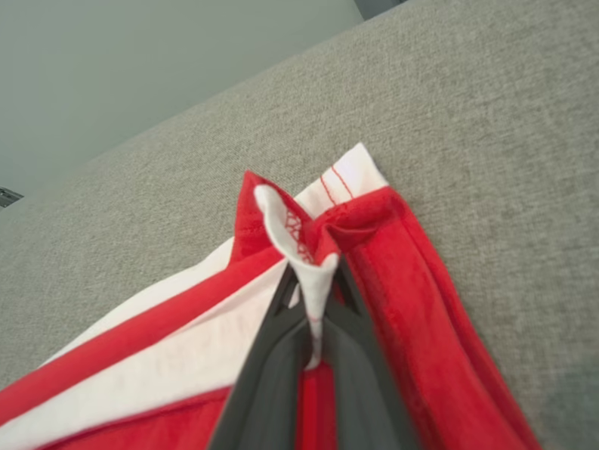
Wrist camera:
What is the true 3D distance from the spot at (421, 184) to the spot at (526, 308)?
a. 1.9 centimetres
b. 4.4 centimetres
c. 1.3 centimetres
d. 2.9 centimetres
b

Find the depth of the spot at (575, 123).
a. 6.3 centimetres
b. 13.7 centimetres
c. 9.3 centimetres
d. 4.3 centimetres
c

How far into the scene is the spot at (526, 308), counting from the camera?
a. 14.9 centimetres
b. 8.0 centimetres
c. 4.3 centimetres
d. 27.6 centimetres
b

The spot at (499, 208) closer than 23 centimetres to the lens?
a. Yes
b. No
a

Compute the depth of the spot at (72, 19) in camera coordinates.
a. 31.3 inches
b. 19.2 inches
b

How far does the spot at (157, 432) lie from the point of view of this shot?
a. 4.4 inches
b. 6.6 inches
a

